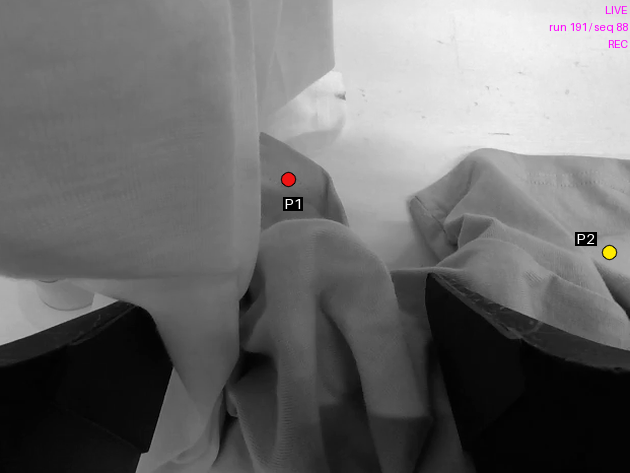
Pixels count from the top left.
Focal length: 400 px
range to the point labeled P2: 0.201 m.
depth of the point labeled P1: 0.206 m.
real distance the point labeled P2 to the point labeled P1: 0.170 m.
